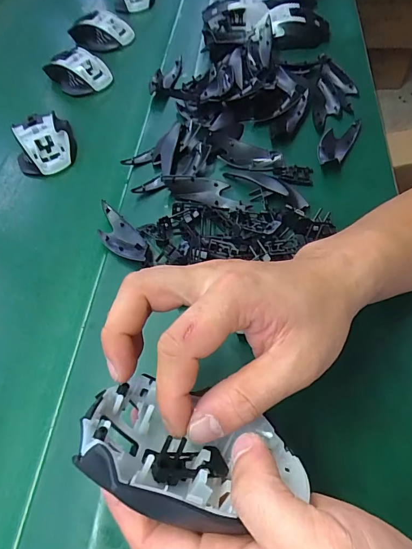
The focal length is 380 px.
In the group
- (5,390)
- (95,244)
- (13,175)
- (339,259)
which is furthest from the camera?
(13,175)

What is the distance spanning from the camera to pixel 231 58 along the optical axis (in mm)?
510

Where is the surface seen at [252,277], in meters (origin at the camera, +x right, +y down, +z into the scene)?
(0.025, 0.002, 0.206)

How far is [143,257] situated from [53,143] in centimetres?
21.8

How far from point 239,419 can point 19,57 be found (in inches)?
50.20

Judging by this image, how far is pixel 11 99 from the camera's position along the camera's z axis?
1.191 meters

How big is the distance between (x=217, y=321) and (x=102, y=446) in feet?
0.255

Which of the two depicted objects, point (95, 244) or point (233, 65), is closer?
point (95, 244)

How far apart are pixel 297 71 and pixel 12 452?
1.753 feet

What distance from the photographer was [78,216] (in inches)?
16.76

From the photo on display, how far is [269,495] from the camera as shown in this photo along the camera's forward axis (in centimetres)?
15.7

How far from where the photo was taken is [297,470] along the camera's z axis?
8.13 inches

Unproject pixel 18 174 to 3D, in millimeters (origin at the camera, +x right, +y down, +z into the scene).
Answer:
(-234, -124, 474)

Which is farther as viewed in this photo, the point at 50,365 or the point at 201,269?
the point at 50,365

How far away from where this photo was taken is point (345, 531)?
0.146 meters

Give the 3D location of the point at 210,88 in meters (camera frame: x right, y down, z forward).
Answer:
(0.005, -0.236, 0.483)

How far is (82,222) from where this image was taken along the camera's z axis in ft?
1.378

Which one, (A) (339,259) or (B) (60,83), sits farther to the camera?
(B) (60,83)

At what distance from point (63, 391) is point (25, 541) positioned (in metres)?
0.104

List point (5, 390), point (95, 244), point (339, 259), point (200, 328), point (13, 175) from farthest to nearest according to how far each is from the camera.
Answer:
point (13, 175) → point (95, 244) → point (5, 390) → point (339, 259) → point (200, 328)

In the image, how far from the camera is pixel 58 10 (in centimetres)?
97.1

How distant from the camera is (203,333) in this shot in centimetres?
18.8

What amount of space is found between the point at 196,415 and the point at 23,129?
1.398 ft
